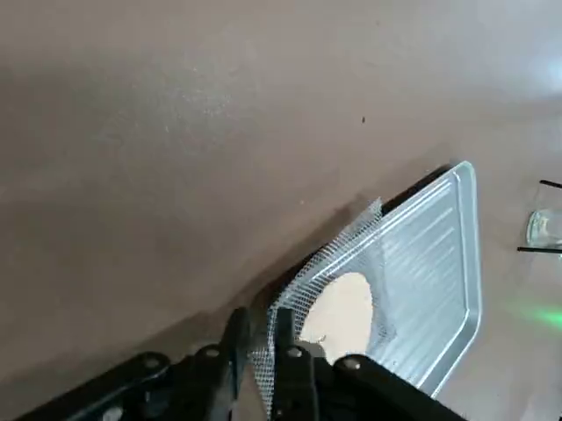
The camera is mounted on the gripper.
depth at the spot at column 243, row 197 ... 0.171 m
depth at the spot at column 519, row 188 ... 0.443 m
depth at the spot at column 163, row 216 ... 0.146 m
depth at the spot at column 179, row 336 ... 0.158 m
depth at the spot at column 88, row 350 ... 0.133 m
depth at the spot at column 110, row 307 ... 0.136 m
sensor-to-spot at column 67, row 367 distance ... 0.129 m
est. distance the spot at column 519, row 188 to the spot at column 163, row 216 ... 0.470 m
